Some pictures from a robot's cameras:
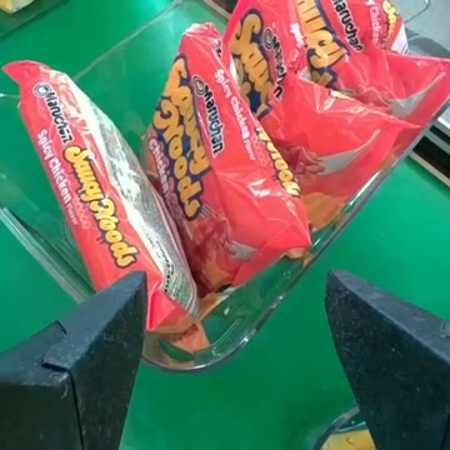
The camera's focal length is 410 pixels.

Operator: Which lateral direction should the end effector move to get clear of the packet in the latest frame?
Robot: Right
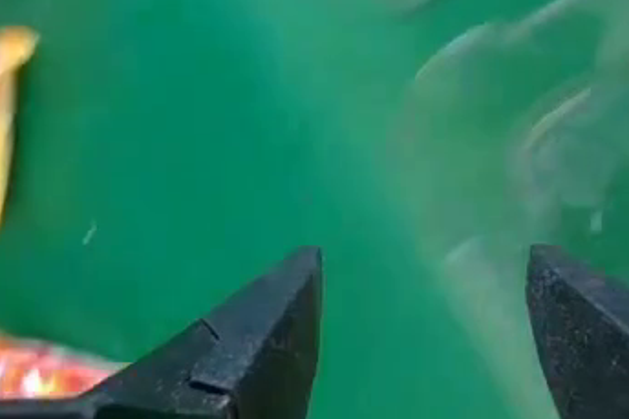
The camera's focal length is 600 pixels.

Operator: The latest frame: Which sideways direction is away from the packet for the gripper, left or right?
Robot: Right
